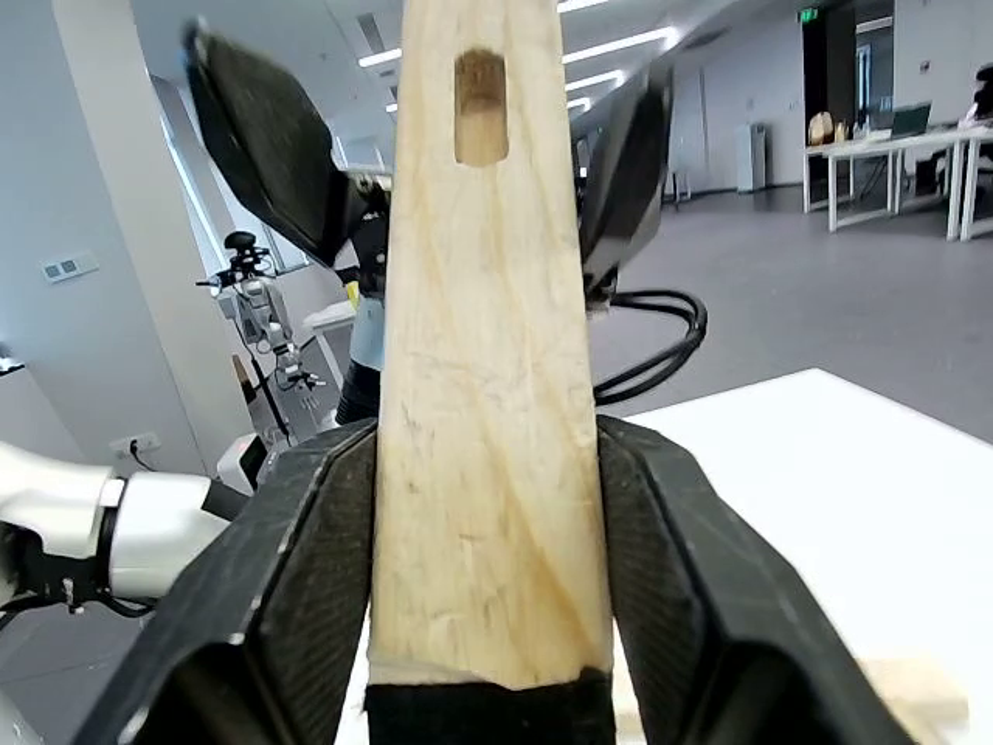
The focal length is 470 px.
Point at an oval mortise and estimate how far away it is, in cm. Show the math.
Pixel: (480, 106)
Edge pixels: (455, 107), (505, 107)
Size in pixels = 505 - 455 = 50 px
Actual size: about 1.2 cm
Distance from the camera = focal length * actual size / size in pixels = 470 * 1.2 / 50 = 11.3 cm
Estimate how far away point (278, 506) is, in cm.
6.6
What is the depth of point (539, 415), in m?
0.085
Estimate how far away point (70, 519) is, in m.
0.256
